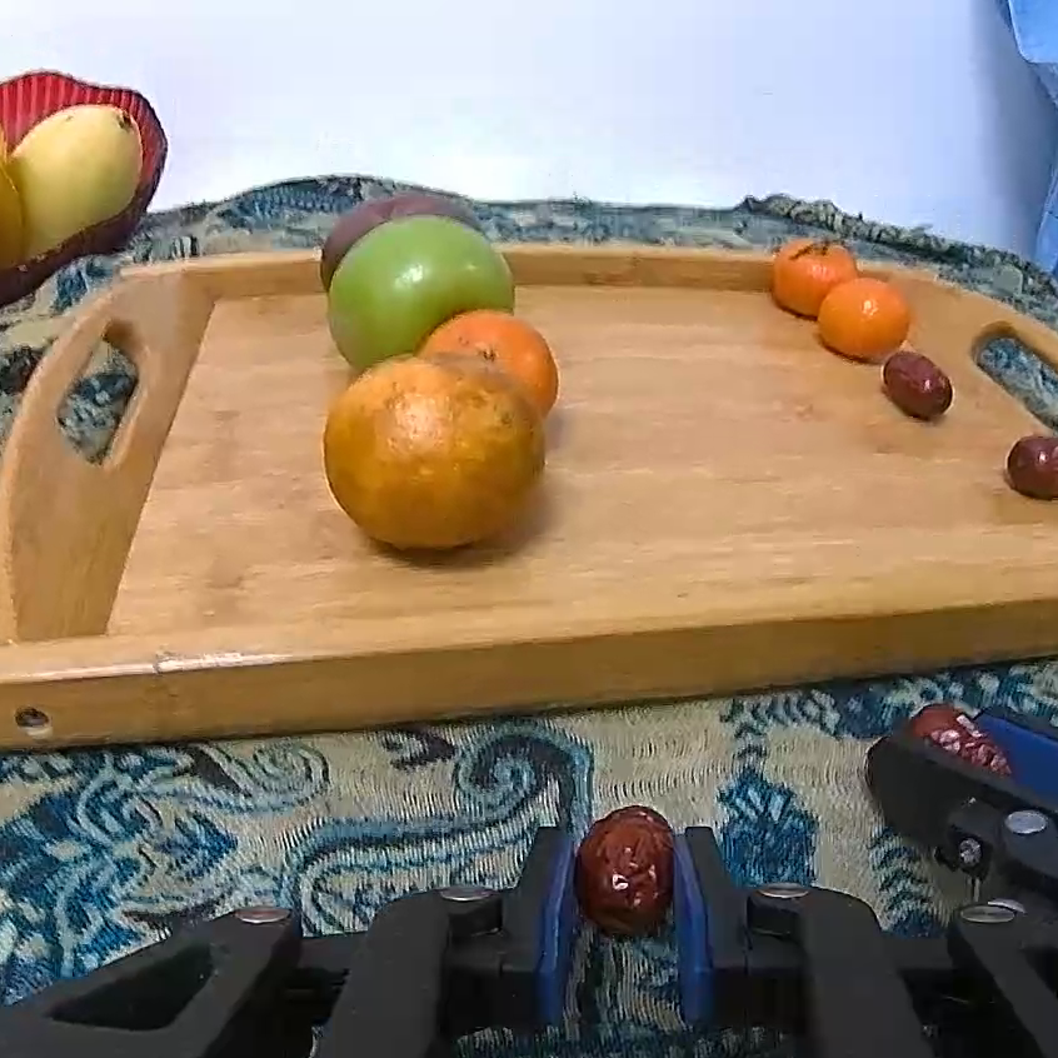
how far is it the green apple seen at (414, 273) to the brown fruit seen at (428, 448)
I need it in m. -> Around 0.093 m.
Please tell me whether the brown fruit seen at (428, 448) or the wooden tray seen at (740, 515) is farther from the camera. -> The wooden tray is deeper.
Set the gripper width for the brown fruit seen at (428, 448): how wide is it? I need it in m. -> roughly 0.051 m
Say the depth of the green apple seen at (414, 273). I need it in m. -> I'd say 0.259 m.
